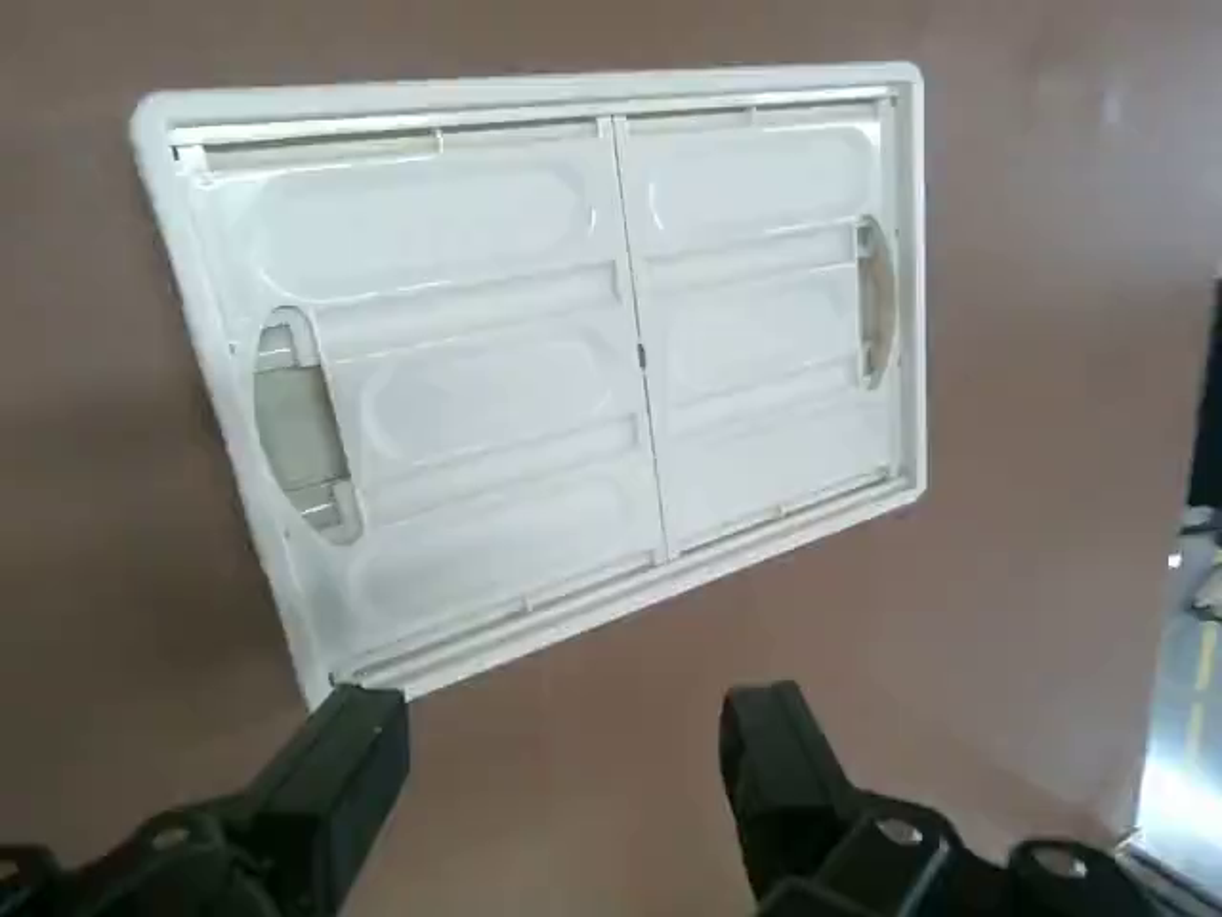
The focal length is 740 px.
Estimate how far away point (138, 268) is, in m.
0.317
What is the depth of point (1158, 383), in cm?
72.6
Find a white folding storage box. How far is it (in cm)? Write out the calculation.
Position in the image: (554, 363)
Edge pixels: (525, 78), (549, 645)
Apparent size = √((549 - 525)² + (645 - 78)²) = 568 px
Physical size ≈ 28.1 cm
Distance from the camera = focal length × physical size / apparent size = 740 × 28.1 / 568 = 36.6 cm
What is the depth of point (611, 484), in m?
0.415
